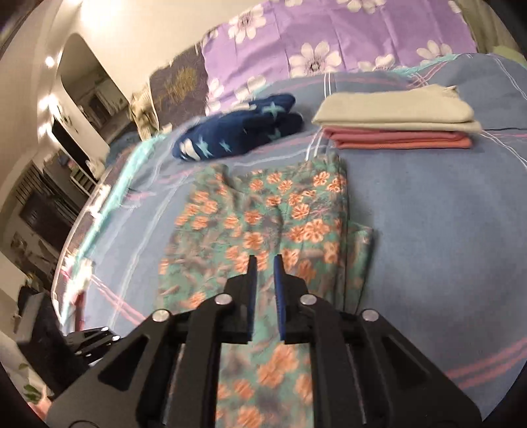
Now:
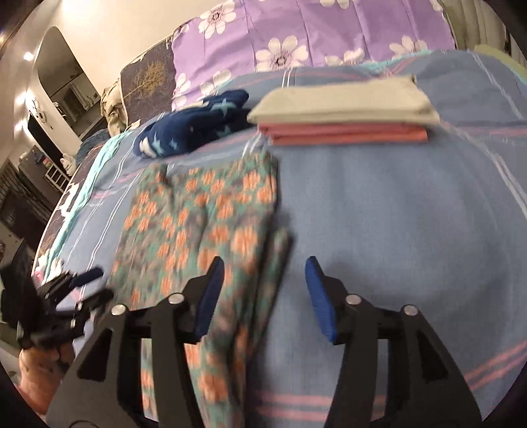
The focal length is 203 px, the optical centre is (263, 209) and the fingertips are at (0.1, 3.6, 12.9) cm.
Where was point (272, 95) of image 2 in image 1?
[329, 100]
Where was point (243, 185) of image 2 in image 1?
[313, 184]
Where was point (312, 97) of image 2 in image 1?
[368, 104]
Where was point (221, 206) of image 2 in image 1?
[294, 205]
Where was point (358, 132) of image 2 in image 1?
[413, 139]
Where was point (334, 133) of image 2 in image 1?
[392, 139]
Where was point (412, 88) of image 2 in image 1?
[455, 98]
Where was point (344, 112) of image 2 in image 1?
[402, 119]
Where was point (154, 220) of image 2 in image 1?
[214, 218]
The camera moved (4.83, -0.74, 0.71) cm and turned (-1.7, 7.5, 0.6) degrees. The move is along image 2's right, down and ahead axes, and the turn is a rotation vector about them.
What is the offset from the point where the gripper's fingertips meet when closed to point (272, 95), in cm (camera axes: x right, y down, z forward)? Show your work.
Match in image 1: (329, 100)
Lens distortion: too large to triangulate
Estimated depth ≈ 25.2 cm
Right of the camera ≈ 1.3 cm
Down from the camera ≈ -15.9 cm
From the fingertips = (right, down, depth) - fingertips = (1.3, -15.9, 25.2) - (0.1, 3.6, 12.9) = (1.2, -19.5, 12.3) cm
Is that point where the fingertips would close? no
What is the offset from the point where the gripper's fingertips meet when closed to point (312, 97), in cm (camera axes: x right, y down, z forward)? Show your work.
Match in image 1: (368, 104)
Lens distortion: too large to triangulate
Estimated depth ≈ 21.8 cm
Right of the camera ≈ 6.1 cm
Down from the camera ≈ -13.7 cm
From the fingertips = (right, down, depth) - fingertips = (6.1, -13.7, 21.8) - (0.1, 3.6, 12.9) = (6.0, -17.3, 8.9) cm
Is that point where the fingertips would close? no
